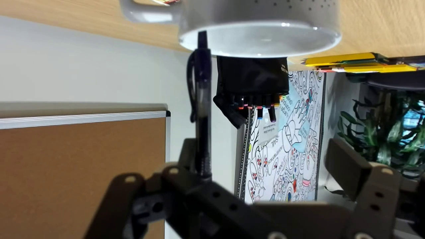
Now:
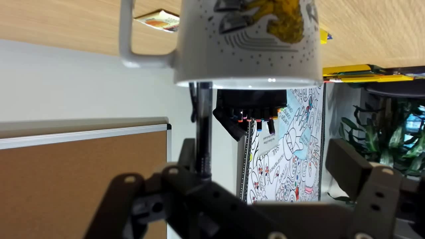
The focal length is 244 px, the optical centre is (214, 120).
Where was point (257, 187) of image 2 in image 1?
[255, 178]
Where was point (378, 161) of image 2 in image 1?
[376, 156]
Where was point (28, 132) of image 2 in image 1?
[23, 114]
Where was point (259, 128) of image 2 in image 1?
[259, 117]
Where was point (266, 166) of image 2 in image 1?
[265, 157]
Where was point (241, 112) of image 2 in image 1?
[242, 99]
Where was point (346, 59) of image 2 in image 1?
[351, 46]
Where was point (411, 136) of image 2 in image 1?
[409, 131]
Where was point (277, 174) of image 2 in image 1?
[275, 166]
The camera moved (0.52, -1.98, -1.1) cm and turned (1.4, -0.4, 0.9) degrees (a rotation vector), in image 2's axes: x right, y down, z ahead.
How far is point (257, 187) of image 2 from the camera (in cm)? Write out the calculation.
Same point in image 1: (255, 178)
Lens distortion: small
Corrected for the turn = (255, 178) rotated by (-1.4, 0.4, -0.9) degrees = (258, 184)
Disparity in y = 184 - 187 = -3 px, too small to triangulate
Depth ≈ 123.4 cm
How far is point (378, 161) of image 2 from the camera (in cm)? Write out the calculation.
Same point in image 1: (376, 156)
Lens distortion: small
Corrected for the turn = (376, 156) rotated by (-1.4, 0.4, -0.9) degrees = (380, 160)
Disparity in x = 380 - 378 = 2 px, too small to triangulate
Depth ≈ 197.0 cm
